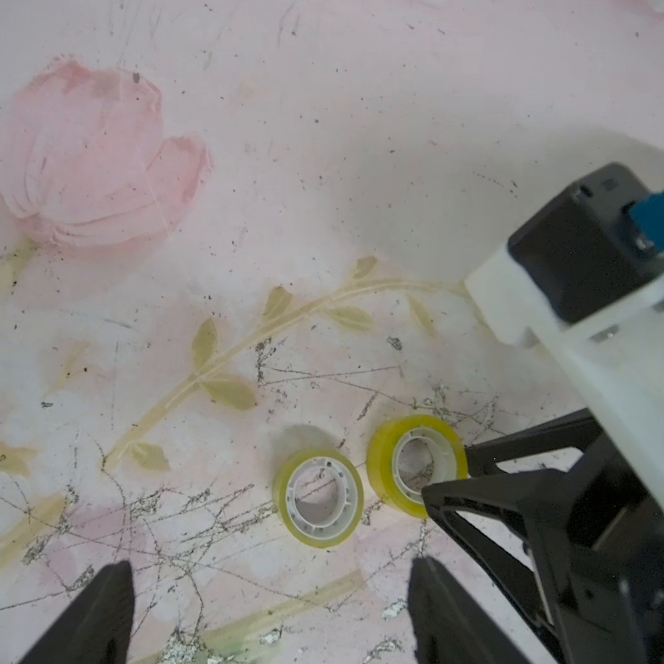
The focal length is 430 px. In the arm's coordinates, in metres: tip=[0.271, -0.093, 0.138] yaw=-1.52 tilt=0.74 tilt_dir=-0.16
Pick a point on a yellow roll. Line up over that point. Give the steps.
Yellow roll: at (315, 463)
Where the gripper would land: (227, 519)
Gap right in the picture ~ 0.041 m
Gap up in the picture ~ 0.025 m
Picture right, in the arm's axes = (cos(yaw), sin(yaw)) = (cos(-1.52), sin(-1.52)) = (0.051, -0.999)
Picture up, in the arm's axes = (-sin(yaw), cos(yaw)) = (0.999, 0.051)
Move = gap right * picture right + gap up * picture up = 0.041 * (0.051, -0.999) + 0.025 * (0.999, 0.051) = (0.027, -0.040) m
Target = tip + move = (0.271, -0.093) + (0.027, -0.040) = (0.298, -0.133) m
Distance to move = sqrt(0.027**2 + (-0.040)**2) = 0.048 m
Lined up to begin with (within 0.02 m)? 0.048 >= 0.02, so no
